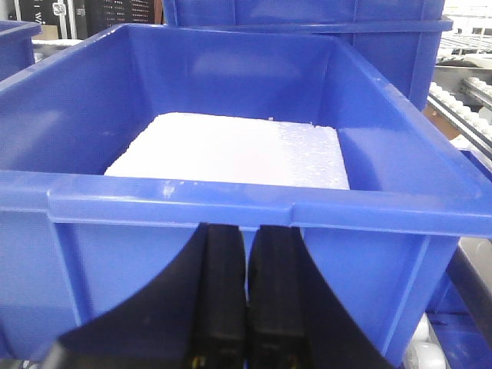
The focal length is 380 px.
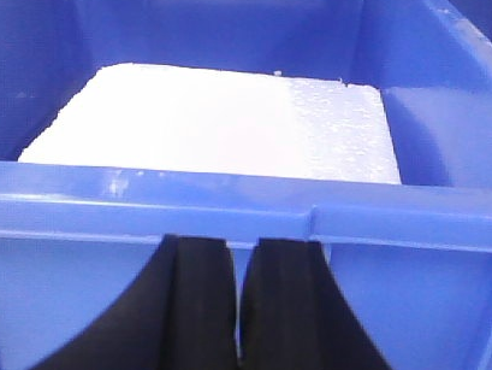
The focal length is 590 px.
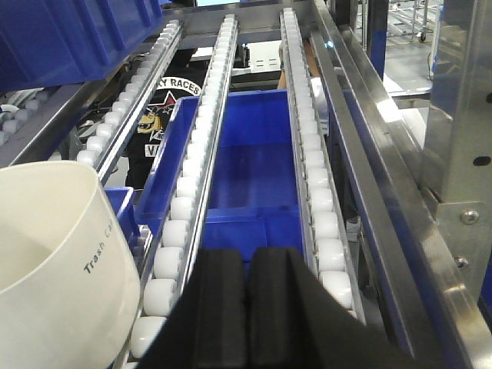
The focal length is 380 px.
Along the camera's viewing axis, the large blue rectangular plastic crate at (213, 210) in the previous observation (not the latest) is 0.181 m out.
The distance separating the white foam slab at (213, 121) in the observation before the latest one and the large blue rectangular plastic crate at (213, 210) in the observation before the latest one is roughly 0.262 m.
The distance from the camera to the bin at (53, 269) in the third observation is 0.213 m.
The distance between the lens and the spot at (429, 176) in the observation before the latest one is 0.367 m.
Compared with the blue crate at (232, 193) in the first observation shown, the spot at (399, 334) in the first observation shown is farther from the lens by 0.070 m.
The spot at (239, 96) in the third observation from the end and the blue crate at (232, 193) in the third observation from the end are 0.467 m apart.
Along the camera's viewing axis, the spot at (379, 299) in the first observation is 0.243 m out.
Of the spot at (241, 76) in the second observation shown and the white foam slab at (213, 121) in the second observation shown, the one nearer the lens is the white foam slab at (213, 121) in the second observation shown.
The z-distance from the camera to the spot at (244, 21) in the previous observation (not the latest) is 0.619 m.
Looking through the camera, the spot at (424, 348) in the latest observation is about 0.268 m away.
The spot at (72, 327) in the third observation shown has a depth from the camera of 0.232 m.
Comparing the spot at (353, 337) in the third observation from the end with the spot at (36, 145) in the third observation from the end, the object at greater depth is the spot at (36, 145) in the third observation from the end.
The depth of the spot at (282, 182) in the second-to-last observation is 0.197 m.
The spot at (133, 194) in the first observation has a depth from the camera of 0.186 m.
